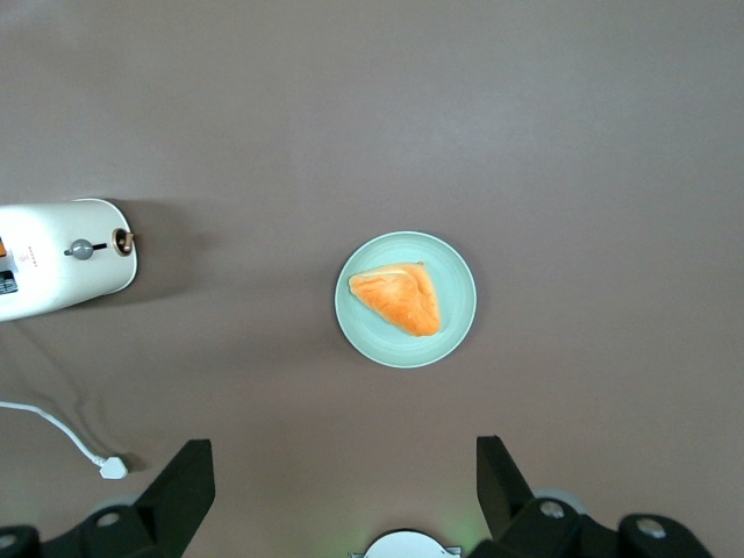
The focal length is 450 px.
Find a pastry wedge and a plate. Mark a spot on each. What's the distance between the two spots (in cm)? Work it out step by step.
Pastry wedge: at (399, 291), depth ≈ 61.2 cm
Plate: at (376, 337), depth ≈ 65.9 cm
Difference in the image plane ≈ 7.6 cm
Depth difference = 65.9 - 61.2 = 4.7 cm
Total distance = √(difference in the image plane² + depth difference²) = √(7.6² + 4.7²) = 8.9 cm
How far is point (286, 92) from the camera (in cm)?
60.8
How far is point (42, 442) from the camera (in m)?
0.721
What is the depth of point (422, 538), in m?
0.721
